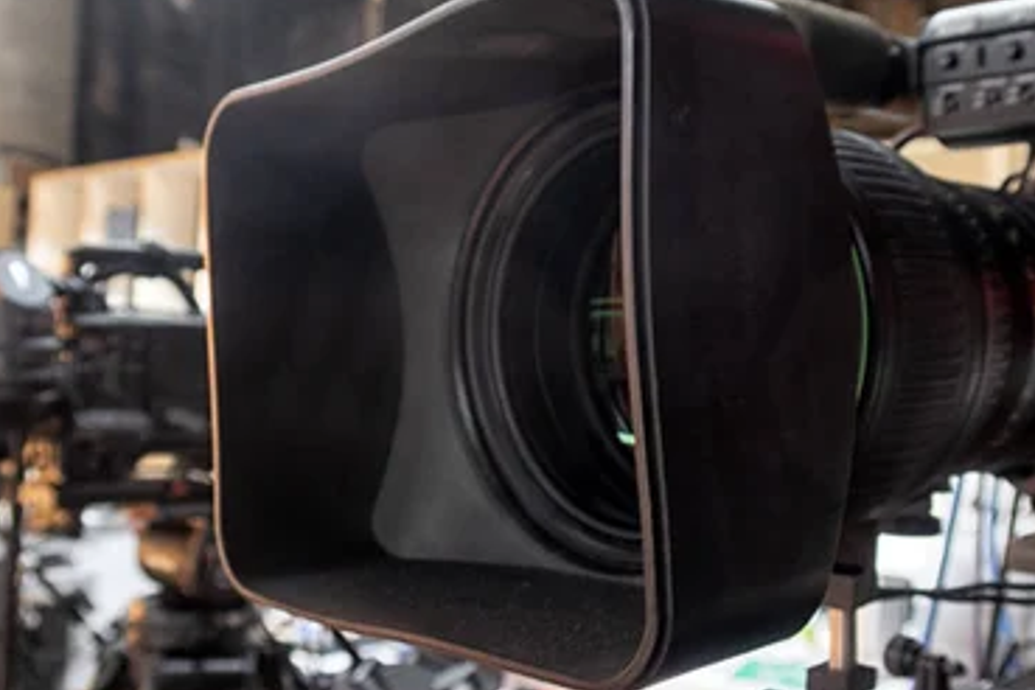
**What is the real-world size of the lens front glass element at pixel (553, 340) at its longest?**
around 0.106 m

**How far is the lens front glass element at pixel (553, 340) from where the picture was taken?**
Depth: 0.348 m.

